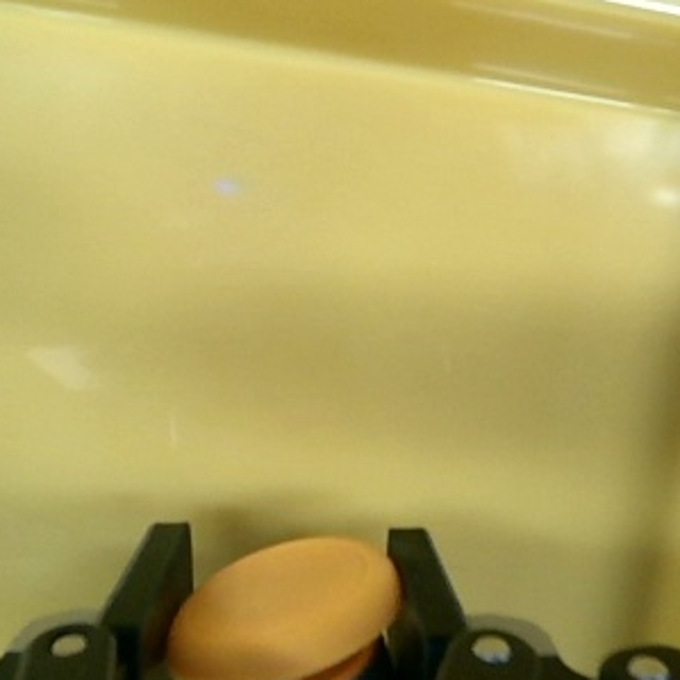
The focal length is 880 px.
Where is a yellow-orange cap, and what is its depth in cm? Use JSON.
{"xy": [292, 610], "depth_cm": 12.8}
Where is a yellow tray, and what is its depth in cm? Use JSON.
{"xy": [94, 183], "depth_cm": 16.2}
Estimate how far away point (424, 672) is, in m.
0.12
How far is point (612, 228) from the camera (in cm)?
17.3
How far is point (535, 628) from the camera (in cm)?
17.8
